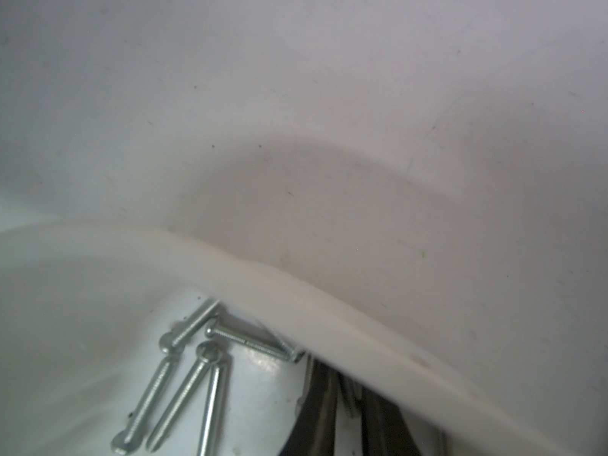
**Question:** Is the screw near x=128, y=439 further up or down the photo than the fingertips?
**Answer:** The screw near x=128, y=439 is further down in the photo.

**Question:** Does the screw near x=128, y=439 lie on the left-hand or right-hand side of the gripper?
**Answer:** Left, as far as I can tell.

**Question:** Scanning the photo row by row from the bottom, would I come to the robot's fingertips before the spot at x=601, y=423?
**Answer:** No.

